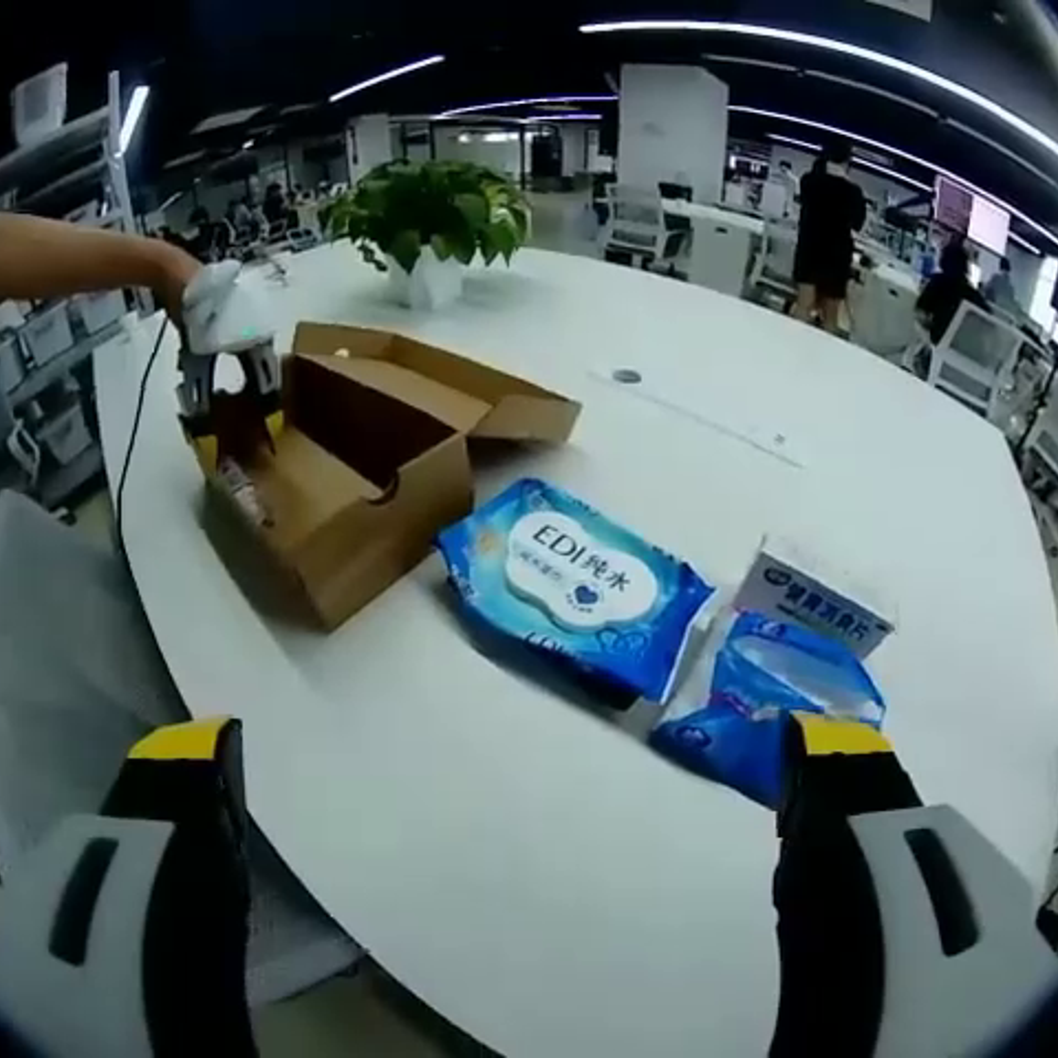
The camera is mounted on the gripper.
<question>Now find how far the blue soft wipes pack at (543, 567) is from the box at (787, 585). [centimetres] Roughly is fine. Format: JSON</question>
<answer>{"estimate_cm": 17}</answer>
